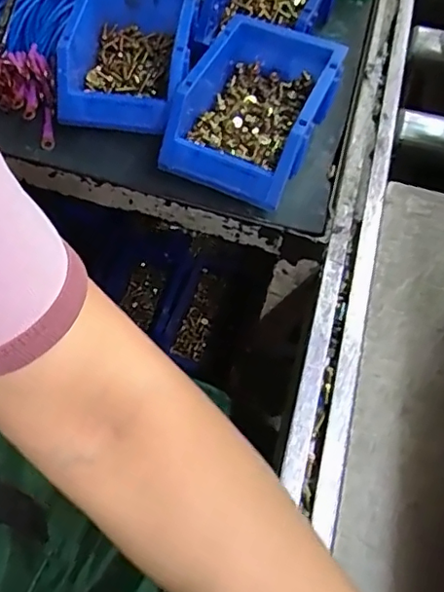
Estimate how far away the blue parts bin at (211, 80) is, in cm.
47.5
